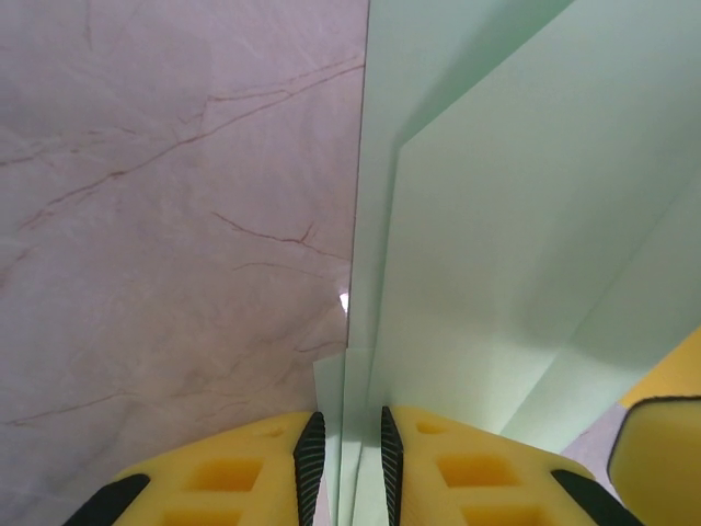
Query: depth from camera for the surface at (491, 359)
Answer in inches. No need to be exact. Leave out the unit.
Result: 4
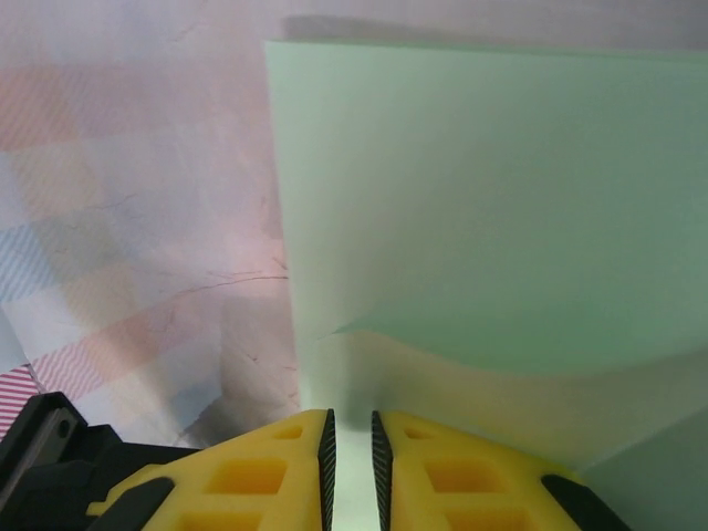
Query: depth from camera for the surface at (382, 331)
Answer in inches. No need to be exact. Leave out the unit.
Result: 3
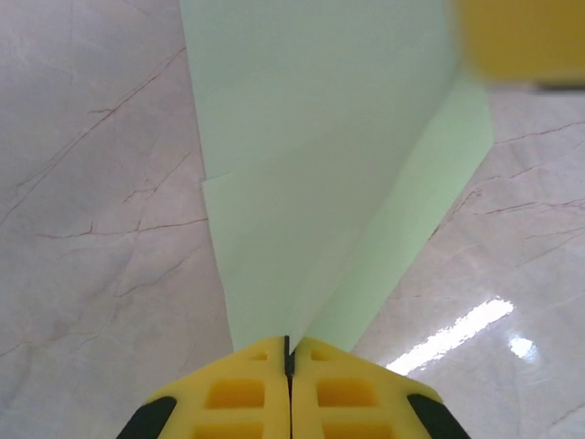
Query: depth from camera for the surface at (46, 64)
Answer in inches. No need to be exact. Leave out the unit.
Result: 5
